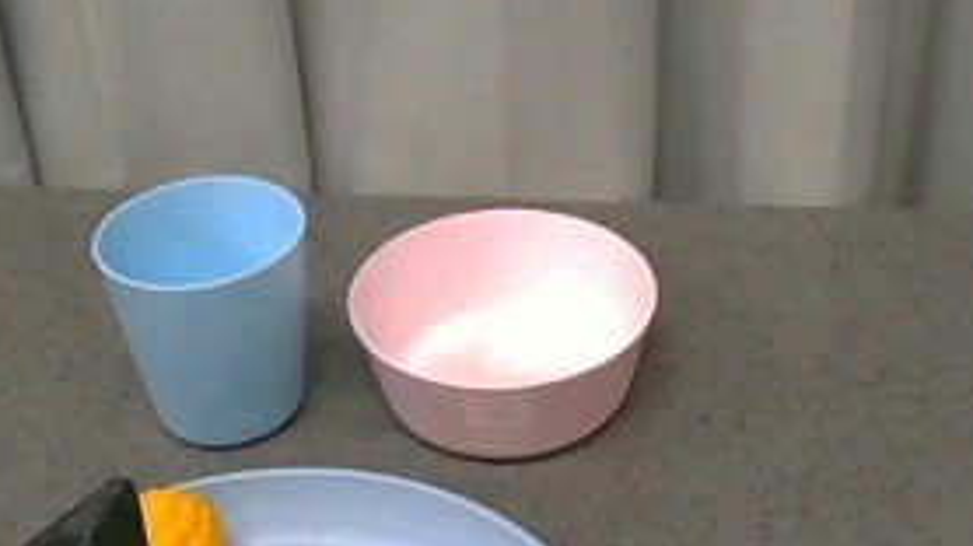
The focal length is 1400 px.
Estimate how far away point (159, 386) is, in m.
0.519
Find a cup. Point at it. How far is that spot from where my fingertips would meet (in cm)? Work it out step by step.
Where the fingertips would meet: pixel (688, 515), depth ~ 10.0 cm
Cup: pixel (208, 358), depth ~ 50.3 cm
Forward = object depth - fingertip depth = 50.3 - 10.0 = 40.3 cm
Right of the fingertips ~ -14.2 cm
Down from the fingertips ~ 3.4 cm
Straight-line distance = sqrt(forward**2 + right**2 + down**2) = sqrt(40.3**2 + (-14.2)**2 + 3.4**2) = 42.9 cm
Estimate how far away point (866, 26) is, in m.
0.644
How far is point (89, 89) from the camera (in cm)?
68.8
